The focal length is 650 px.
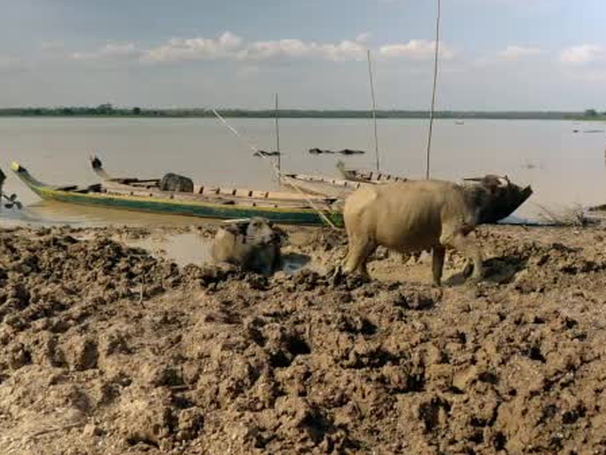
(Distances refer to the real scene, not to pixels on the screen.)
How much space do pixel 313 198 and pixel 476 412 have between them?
29.8 feet

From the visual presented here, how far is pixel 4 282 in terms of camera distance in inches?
300

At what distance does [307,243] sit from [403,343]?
6.31 m

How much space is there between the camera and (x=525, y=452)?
3.87 metres

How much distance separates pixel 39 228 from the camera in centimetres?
1352

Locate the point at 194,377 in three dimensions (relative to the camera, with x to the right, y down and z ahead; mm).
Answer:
(-807, 1113, 4914)

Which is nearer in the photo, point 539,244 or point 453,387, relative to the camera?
point 453,387

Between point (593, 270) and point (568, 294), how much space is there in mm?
1583

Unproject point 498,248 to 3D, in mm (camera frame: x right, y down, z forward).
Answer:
(3031, 325, 9942)

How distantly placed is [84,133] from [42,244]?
57031mm

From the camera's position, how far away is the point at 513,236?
39.9 ft

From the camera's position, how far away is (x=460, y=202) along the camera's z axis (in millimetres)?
7691

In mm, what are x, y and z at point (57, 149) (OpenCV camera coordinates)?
(-14764, -4692, 40350)

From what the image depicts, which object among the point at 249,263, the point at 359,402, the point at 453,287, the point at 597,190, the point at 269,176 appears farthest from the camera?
the point at 269,176

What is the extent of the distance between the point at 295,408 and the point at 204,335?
1.52 m

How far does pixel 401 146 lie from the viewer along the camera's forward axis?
157ft

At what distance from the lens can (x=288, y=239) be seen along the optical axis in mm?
12089

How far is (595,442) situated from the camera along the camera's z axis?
12.8 ft

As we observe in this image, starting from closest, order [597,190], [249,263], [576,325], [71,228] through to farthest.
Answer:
[576,325]
[249,263]
[71,228]
[597,190]

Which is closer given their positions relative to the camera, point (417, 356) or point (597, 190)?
point (417, 356)

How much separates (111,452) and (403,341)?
2367mm

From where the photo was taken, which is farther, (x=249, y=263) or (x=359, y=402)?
(x=249, y=263)

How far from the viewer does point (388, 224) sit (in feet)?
25.6
